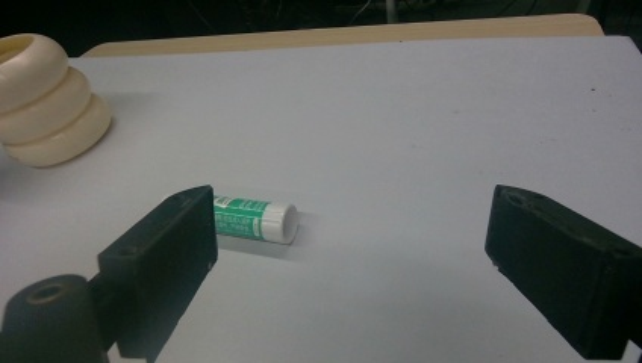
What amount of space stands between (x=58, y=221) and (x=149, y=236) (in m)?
0.28

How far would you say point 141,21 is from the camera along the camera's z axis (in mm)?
1410

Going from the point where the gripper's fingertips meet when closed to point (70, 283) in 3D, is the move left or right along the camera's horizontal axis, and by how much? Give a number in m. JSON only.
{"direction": "left", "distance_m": 0.052}

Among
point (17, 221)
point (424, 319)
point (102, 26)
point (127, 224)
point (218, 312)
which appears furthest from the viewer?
point (102, 26)

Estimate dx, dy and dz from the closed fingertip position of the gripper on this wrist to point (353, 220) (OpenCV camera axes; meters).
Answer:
(0.013, 0.019, 0.105)

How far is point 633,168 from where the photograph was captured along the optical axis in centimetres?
20.2

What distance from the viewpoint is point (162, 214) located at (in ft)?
0.25

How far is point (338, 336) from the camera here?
17.1cm

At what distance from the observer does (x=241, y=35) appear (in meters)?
0.52

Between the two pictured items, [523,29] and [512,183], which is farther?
[523,29]

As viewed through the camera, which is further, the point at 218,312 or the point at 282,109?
the point at 282,109

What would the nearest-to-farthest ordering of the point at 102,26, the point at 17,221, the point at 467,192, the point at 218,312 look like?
the point at 218,312, the point at 467,192, the point at 17,221, the point at 102,26

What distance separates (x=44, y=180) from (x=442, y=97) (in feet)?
1.27

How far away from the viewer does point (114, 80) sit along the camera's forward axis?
0.45 m

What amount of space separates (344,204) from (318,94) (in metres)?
0.14

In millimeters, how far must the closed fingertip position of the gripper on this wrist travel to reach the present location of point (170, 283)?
61

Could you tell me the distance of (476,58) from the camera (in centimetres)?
31.3

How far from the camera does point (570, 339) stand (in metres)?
0.07

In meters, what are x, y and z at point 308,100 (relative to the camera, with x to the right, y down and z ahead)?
(-0.012, -0.078, 0.321)

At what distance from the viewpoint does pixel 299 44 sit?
1.482 ft

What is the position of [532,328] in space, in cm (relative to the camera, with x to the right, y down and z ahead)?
(10.1, 7.1, 15.6)

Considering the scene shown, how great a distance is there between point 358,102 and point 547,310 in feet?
0.83

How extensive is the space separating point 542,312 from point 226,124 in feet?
0.98

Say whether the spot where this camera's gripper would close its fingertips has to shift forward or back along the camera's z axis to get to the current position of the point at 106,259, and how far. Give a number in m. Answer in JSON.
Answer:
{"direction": "back", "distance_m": 0.052}

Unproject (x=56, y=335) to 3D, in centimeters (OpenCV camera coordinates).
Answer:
(-3.9, 2.3, 4.8)

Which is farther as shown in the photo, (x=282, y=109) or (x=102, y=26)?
(x=102, y=26)

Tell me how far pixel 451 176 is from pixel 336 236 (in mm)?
90
